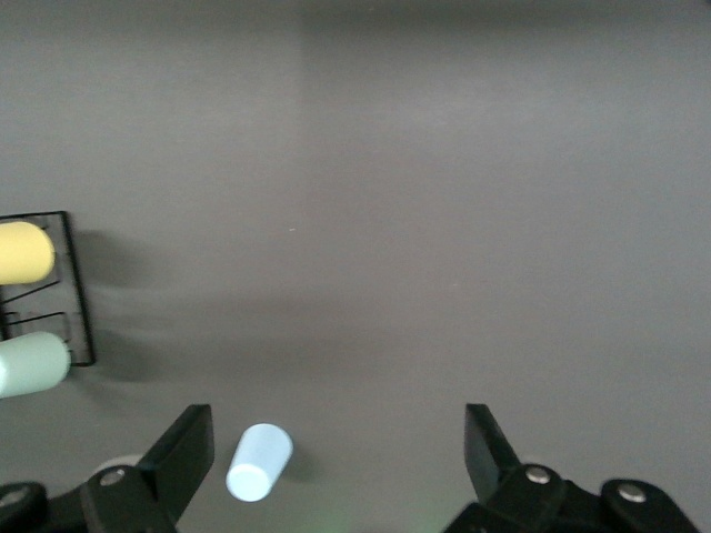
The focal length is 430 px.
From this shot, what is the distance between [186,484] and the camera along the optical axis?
0.130 metres

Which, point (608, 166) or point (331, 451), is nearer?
point (608, 166)

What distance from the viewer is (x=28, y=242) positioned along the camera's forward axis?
500mm

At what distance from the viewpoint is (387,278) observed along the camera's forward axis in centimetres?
57.1

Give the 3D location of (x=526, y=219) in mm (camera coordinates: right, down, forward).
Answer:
(211, -62, 541)

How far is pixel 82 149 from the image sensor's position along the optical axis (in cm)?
56.2

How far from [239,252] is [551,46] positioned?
0.460 metres

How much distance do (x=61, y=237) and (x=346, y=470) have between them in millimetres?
526

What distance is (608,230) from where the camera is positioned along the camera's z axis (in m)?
0.537

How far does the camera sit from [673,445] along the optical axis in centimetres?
59.4

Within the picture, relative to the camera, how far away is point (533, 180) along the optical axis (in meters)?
0.530

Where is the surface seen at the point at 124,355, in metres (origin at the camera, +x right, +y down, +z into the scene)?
(-0.342, 0.128, 0.625)

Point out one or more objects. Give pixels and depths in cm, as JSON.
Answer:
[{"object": "mint cup", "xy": [32, 363], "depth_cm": 49.8}, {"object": "yellow cup", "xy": [26, 252], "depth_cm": 49.5}, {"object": "holder", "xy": [50, 289], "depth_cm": 61.0}]

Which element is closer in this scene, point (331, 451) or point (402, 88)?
point (402, 88)

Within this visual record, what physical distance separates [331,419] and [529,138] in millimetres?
463

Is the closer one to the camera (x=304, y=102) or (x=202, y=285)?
(x=304, y=102)

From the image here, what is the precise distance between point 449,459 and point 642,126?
1.664 ft

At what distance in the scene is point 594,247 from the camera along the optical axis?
21.35 inches
